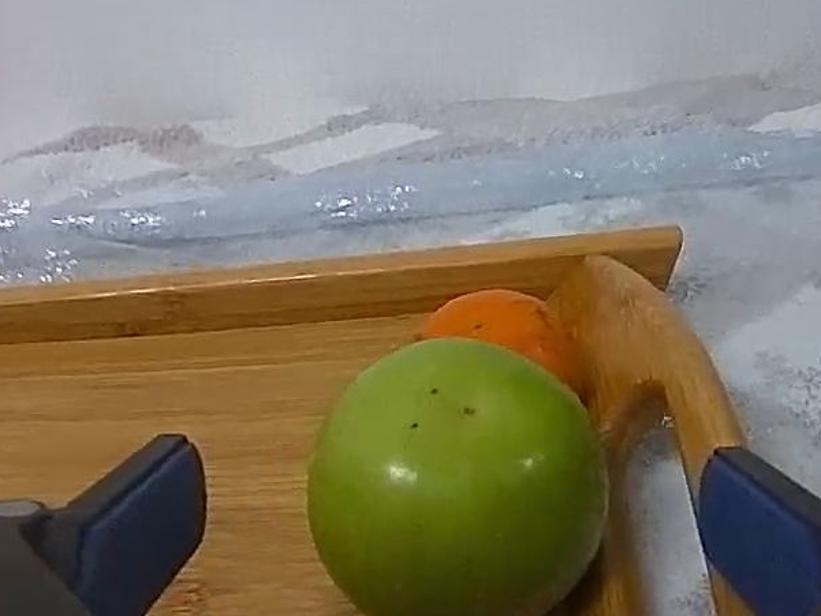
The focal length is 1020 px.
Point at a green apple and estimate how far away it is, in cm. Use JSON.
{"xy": [455, 489], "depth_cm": 17.1}
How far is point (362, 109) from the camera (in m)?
0.612
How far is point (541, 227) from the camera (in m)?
0.383
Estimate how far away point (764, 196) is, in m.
0.385
